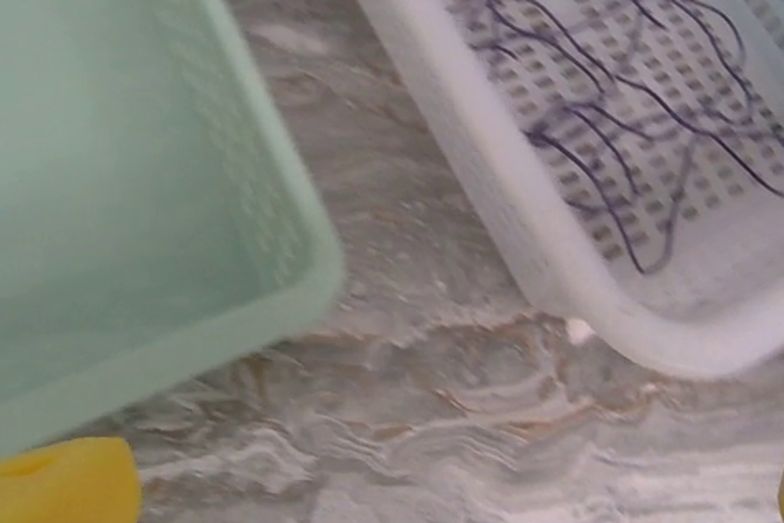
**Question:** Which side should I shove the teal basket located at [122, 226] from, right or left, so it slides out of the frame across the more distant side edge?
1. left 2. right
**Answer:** 1.

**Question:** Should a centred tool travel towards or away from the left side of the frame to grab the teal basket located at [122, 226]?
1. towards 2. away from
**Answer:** 1.

